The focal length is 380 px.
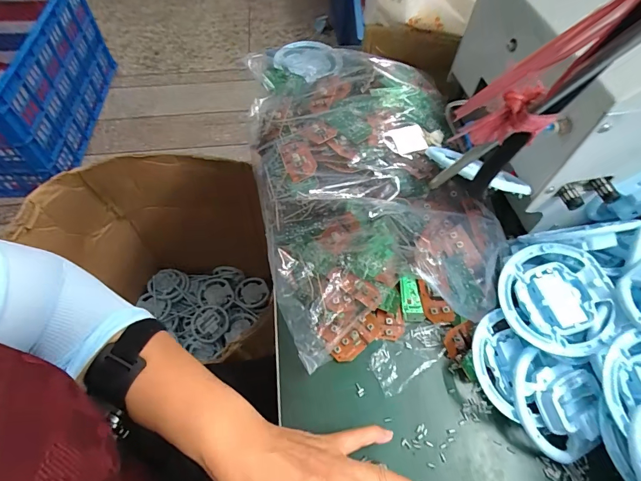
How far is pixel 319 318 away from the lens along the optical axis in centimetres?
37.4

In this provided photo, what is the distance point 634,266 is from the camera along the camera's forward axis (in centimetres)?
36.6

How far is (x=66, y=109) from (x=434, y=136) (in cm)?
146.9

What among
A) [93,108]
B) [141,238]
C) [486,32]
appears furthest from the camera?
[93,108]

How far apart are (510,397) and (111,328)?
35.3 centimetres

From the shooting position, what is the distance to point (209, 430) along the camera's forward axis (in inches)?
10.82

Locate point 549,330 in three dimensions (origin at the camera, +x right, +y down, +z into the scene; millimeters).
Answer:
(214, 84, 358)

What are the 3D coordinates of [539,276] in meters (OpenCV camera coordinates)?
(0.218, 0.036, 0.381)

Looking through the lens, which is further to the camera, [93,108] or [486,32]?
[93,108]

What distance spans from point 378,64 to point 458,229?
0.754 feet

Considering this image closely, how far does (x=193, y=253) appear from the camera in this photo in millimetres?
1049

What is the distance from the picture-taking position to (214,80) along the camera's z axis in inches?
72.10

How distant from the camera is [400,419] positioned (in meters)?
0.359

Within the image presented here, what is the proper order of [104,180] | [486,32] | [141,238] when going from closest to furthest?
[486,32] < [104,180] < [141,238]

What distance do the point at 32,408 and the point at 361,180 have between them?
0.984 feet

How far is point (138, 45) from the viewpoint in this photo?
1.790 m

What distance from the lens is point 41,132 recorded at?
1.255m

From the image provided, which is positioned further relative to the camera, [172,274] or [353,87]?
[172,274]

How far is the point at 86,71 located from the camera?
150.3 centimetres

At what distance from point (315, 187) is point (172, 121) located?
1473 mm

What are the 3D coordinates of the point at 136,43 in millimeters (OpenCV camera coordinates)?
(-862, -920, 1792)

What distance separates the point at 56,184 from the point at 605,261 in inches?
34.24
